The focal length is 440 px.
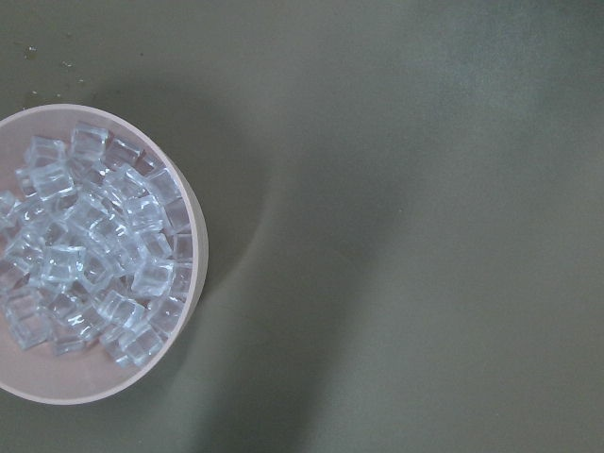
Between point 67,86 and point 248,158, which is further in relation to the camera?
point 67,86

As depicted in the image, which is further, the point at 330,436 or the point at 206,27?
the point at 206,27

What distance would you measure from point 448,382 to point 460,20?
284mm

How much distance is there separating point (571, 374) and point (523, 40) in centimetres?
25.7

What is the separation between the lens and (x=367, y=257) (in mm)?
351

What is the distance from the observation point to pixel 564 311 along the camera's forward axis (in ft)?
1.074

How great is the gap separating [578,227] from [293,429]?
0.274 meters

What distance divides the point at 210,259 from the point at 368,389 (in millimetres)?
168

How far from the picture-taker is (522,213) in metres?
0.333

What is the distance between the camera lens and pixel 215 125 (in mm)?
372

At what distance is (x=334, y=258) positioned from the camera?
35.5cm

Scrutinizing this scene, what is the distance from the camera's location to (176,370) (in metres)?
0.374

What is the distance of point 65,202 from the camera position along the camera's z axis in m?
0.326

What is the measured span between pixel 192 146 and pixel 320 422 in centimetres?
25.4

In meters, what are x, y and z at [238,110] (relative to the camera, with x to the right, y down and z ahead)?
(-0.055, -0.097, 0.370)

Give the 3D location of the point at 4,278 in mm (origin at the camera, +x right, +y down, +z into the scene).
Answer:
(-229, 41, 334)

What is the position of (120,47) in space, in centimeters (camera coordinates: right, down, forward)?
(-16.3, -15.8, 38.8)

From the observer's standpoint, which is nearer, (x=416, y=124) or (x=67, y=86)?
(x=416, y=124)

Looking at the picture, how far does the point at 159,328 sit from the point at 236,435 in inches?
4.86

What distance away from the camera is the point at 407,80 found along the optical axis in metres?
0.349

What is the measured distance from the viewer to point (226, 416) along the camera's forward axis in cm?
36.6
